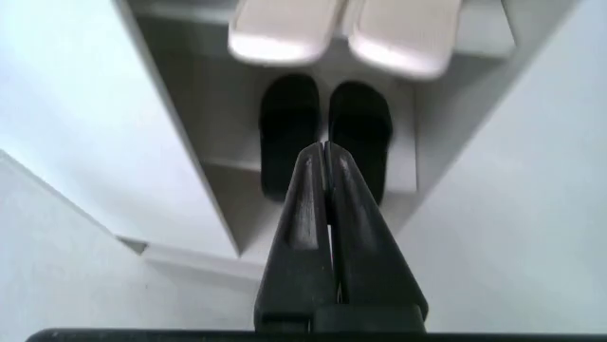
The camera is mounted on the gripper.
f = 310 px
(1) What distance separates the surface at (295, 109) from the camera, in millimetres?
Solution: 330 mm
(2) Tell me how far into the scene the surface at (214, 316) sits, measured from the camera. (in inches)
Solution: 21.3 in
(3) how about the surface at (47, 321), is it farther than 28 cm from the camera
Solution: yes
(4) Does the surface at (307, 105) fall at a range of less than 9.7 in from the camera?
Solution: no
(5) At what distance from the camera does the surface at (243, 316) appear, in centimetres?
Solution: 53.6 cm
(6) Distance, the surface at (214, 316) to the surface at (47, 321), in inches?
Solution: 12.9 in
